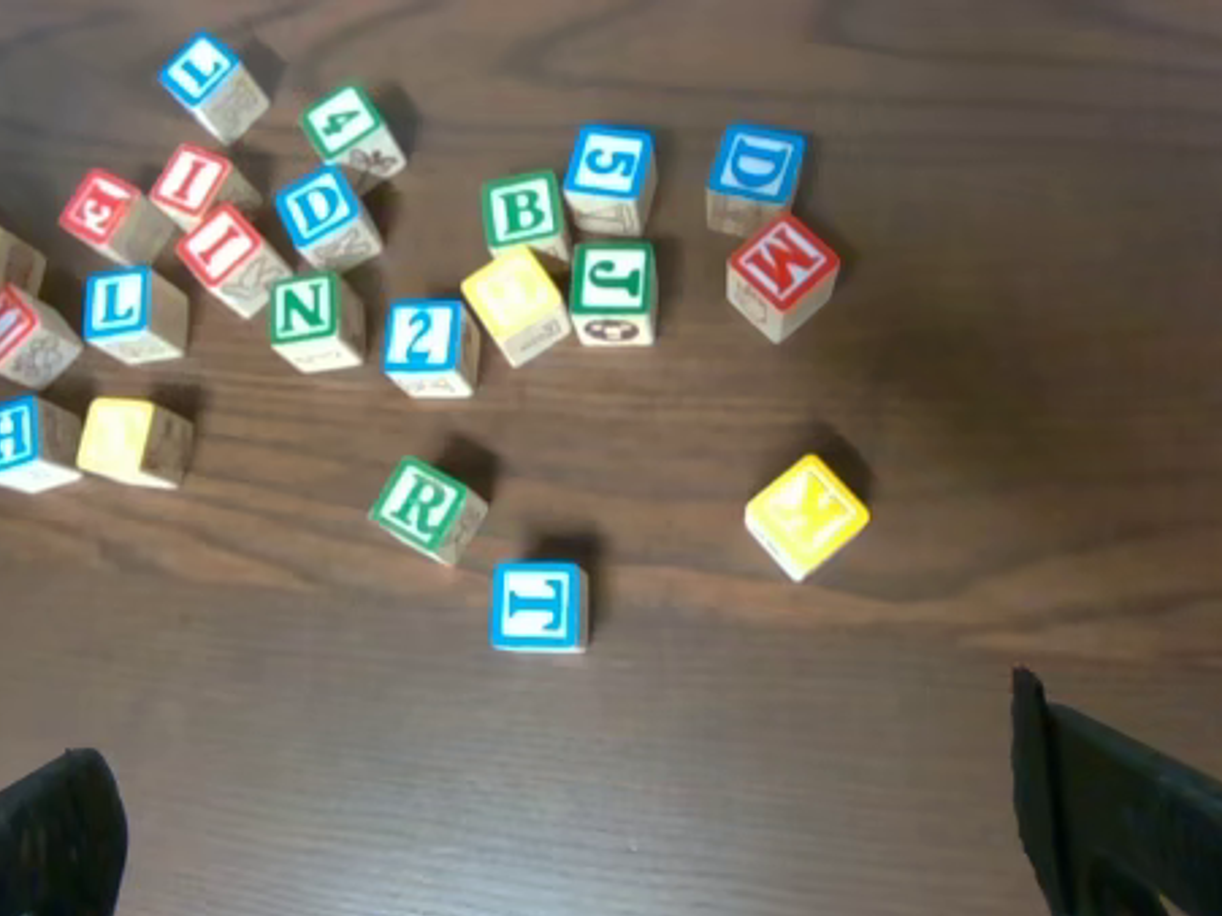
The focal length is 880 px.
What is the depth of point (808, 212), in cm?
35.7
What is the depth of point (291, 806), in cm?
34.0
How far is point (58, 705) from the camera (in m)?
0.369
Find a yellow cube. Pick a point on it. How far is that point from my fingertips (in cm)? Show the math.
Where the fingertips would meet: pixel (542, 806), depth ≈ 9.5 cm
Yellow cube: pixel (513, 296), depth ≈ 33.9 cm
Forward = object depth - fingertip depth = 33.9 - 9.5 = 24.4 cm
Right of the fingertips ≈ -1.2 cm
Down from the fingertips ≈ -10.7 cm
Distance = sqrt(forward^2 + right^2 + down^2) = sqrt(24.4^2 + (-1.2)^2 + (-10.7)^2) = 26.7 cm
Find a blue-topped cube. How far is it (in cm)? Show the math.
Pixel: (537, 592)
Edges: (491, 607), (586, 607)
Span in pixels = 586 - 491 = 95 px
Real span ≈ 3.4 cm
Depth = focal length * real span / span in pixels = 880 * 3.4 / 95 = 31.5 cm
